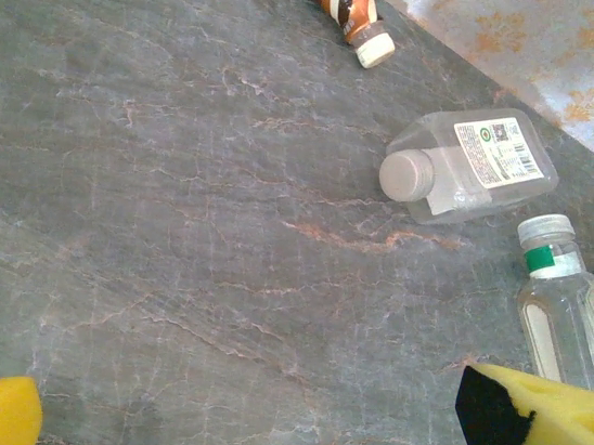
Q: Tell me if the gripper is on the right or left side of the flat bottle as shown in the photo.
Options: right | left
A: left
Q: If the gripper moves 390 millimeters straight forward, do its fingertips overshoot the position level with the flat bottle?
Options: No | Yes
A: Yes
